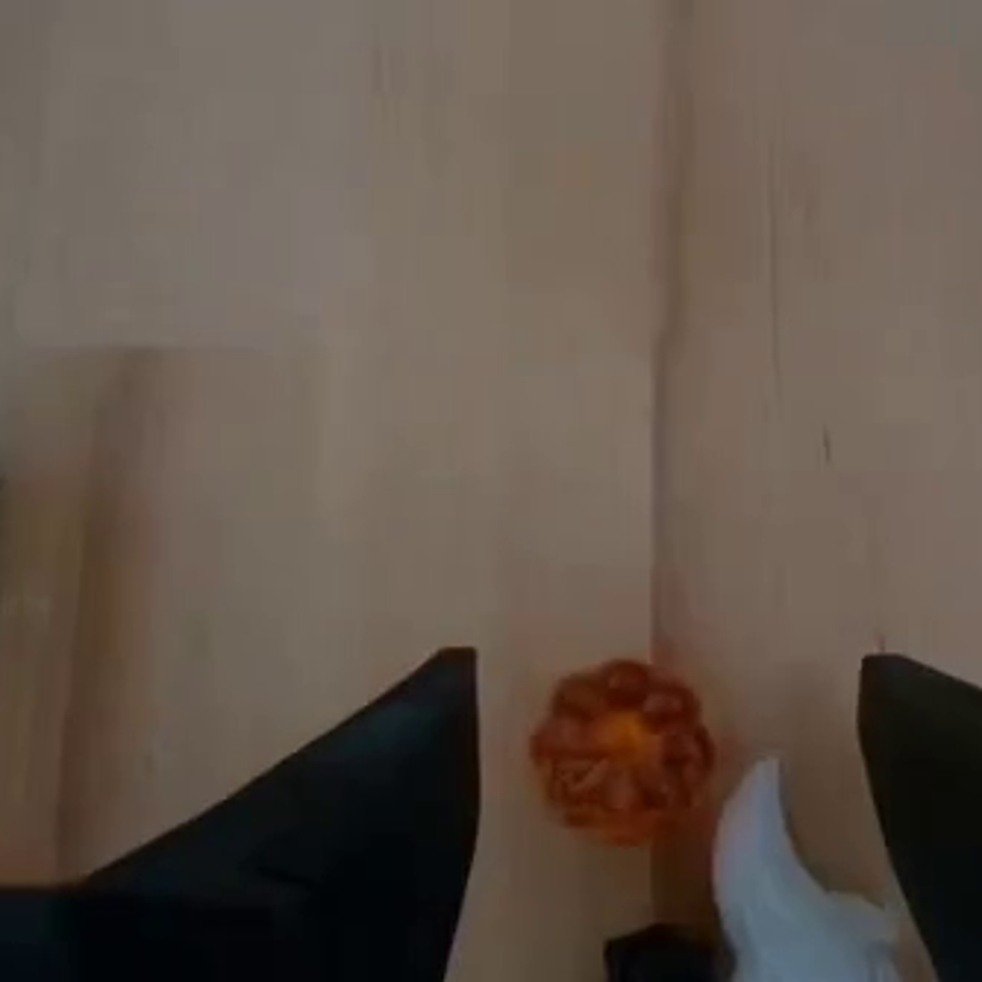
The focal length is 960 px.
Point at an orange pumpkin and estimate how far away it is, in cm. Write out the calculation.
Pixel: (624, 748)
Endpoints: (545, 713), (706, 793)
Apparent span = √((706 − 545)² + (793 − 713)²) = 180 px
Real span ≈ 2.3 cm
Distance from the camera = focal length × real span ÷ apparent span = 960 × 2.3 ÷ 180 = 12.3 cm
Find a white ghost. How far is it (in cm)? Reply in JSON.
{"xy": [795, 927], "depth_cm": 11.7}
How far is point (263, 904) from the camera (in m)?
0.053
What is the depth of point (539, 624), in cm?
12.9
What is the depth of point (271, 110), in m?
0.142
